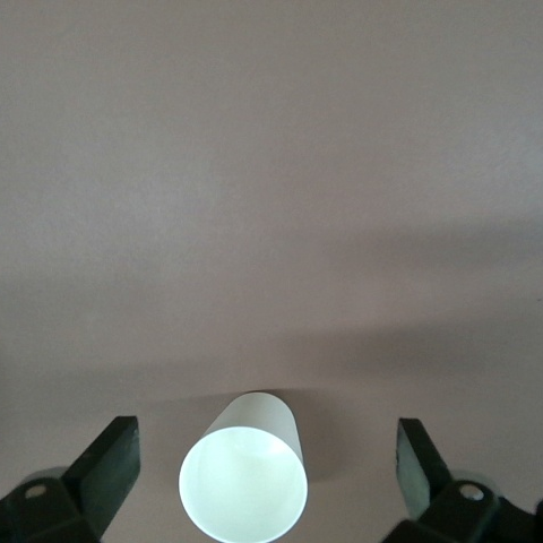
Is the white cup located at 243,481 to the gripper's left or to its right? Left.
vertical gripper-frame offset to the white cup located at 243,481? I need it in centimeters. Down 10.1 centimeters.
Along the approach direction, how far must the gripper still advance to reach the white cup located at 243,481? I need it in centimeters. 14.6 centimeters.
